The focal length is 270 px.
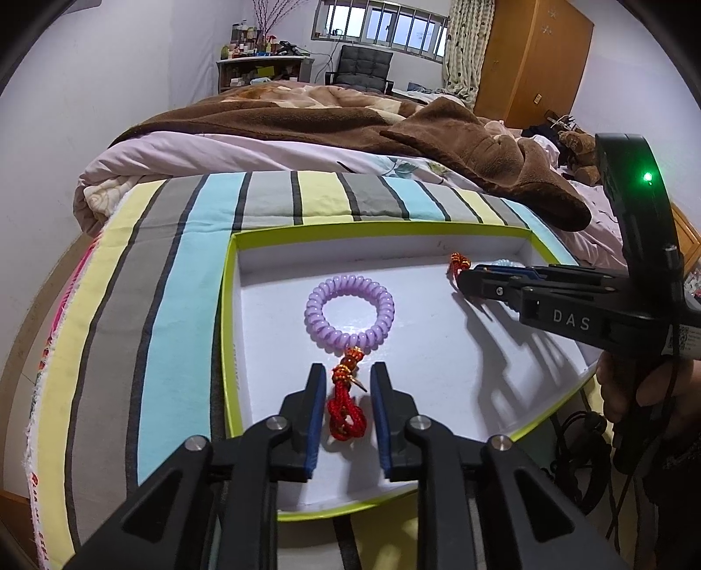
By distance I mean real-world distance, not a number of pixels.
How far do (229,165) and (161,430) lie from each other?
0.421m

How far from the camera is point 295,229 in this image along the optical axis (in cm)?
16.2

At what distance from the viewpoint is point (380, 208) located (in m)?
0.242

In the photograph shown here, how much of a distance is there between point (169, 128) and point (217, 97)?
34.7 cm

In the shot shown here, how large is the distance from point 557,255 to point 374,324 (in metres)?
0.297

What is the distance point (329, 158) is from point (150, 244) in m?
0.329

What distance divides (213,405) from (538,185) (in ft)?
1.977

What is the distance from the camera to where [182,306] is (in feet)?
0.485

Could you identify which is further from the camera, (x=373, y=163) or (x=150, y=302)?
(x=373, y=163)

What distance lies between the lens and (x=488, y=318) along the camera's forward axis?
18.0 cm

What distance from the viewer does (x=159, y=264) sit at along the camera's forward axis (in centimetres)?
16.5

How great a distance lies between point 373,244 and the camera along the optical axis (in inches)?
7.37

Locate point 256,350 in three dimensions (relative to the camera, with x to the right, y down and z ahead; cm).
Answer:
(-4.9, 2.6, 14.0)

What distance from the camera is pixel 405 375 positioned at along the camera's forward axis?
143 millimetres

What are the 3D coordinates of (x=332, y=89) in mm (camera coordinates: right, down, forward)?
(-56, -851, 836)

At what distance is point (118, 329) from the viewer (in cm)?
12.7

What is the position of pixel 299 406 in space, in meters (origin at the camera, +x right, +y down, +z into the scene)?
(-0.015, 0.035, 0.085)

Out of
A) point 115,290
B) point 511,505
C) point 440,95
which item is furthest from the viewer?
point 440,95

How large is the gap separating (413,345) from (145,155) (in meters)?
0.534

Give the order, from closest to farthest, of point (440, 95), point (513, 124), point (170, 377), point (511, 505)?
point (511, 505)
point (170, 377)
point (513, 124)
point (440, 95)

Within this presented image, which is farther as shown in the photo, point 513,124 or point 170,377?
point 513,124

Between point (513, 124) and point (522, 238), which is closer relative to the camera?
point (522, 238)

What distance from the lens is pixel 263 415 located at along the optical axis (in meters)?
0.118
